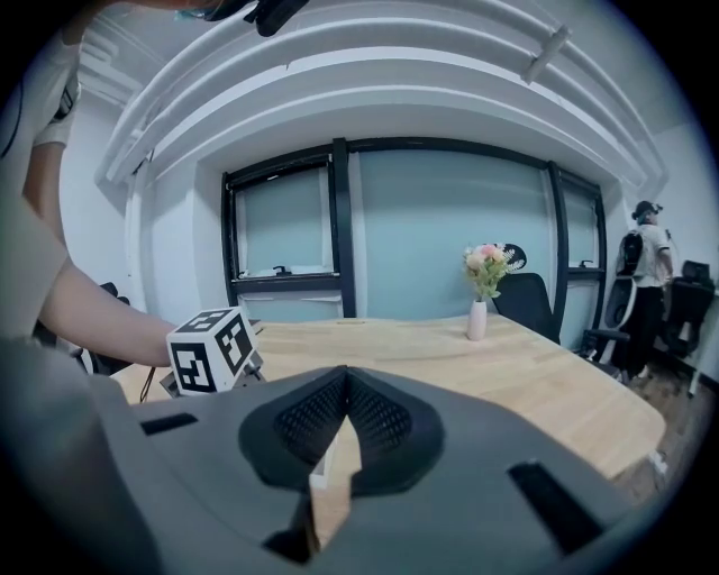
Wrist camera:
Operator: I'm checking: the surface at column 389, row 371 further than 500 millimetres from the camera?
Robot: no
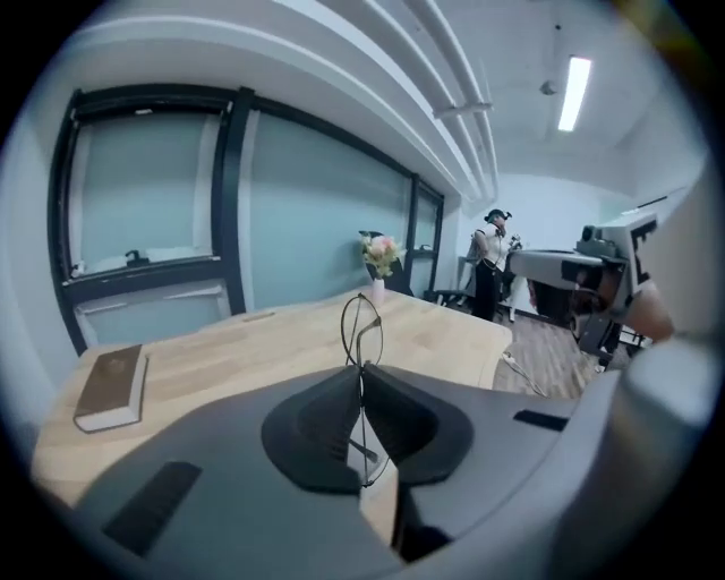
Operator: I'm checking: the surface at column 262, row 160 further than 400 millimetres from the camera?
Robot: yes
